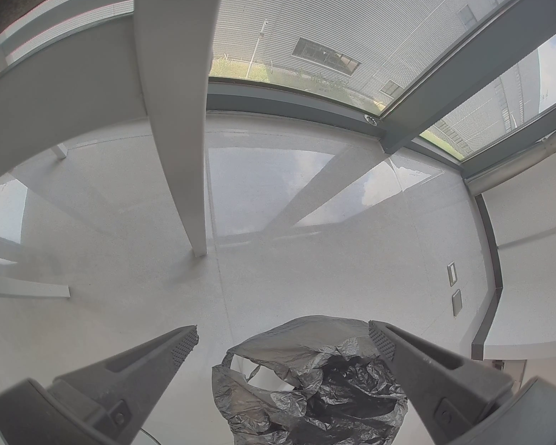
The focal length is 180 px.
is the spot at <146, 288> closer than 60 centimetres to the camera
Yes.
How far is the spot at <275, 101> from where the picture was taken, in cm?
52.3 centimetres.
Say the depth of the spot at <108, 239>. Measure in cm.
30.6 centimetres.
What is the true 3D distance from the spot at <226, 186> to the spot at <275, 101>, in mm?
325 millimetres.
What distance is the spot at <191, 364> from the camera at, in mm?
291 millimetres.
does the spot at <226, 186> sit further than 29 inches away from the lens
No.
